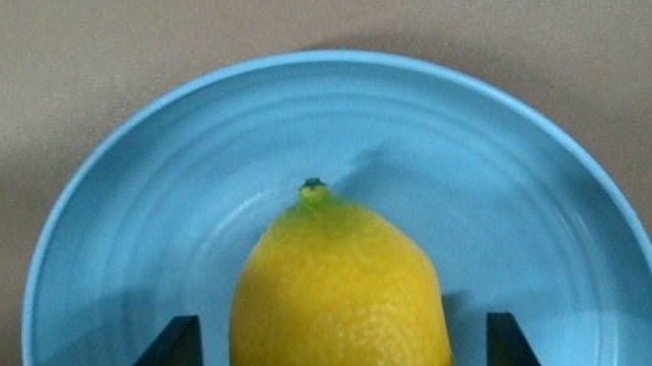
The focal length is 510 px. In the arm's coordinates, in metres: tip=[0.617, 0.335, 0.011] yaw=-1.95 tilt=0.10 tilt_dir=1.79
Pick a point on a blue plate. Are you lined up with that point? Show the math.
Blue plate: at (508, 175)
Going straight down, the gripper lands at: (345, 323)
Gap right in the picture ≈ 0.051 m
Gap up in the picture ≈ 0.048 m
Picture right, in the arm's axes = (cos(yaw), sin(yaw)) = (cos(-1.95), sin(-1.95)) = (-0.370, -0.929)
Picture up, in the arm's axes = (-sin(yaw), cos(yaw)) = (0.929, -0.370)
Move = gap right · picture right + gap up · picture up = 0.051 · (-0.370, -0.929) + 0.048 · (0.929, -0.370) = (0.026, -0.065) m
Target = tip + move = (0.617, 0.335) + (0.026, -0.065) = (0.643, 0.270) m
Distance to move = √(0.026² + (-0.065)²) = 0.070 m
Lined up (within 0.02 m)? 0.070 ≥ 0.02, so no
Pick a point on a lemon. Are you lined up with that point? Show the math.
Lemon: at (345, 327)
Going straight down, the gripper lands at: (345, 323)
Gap right in the picture ≈ 0.007 m
Gap up in the picture ≈ 0.023 m
Picture right, in the arm's axes = (cos(yaw), sin(yaw)) = (cos(-1.95), sin(-1.95)) = (-0.370, -0.929)
Picture up, in the arm's axes = (-sin(yaw), cos(yaw)) = (0.929, -0.370)
Move = gap right · picture right + gap up · picture up = 0.007 · (-0.370, -0.929) + 0.023 · (0.929, -0.370) = (0.019, -0.015) m
Target = tip + move = (0.617, 0.335) + (0.019, -0.015) = (0.636, 0.320) m
Distance to move = √(0.019² + (-0.015)²) = 0.024 m
Lined up (within 0.02 m)? 0.024 ≥ 0.02, so no
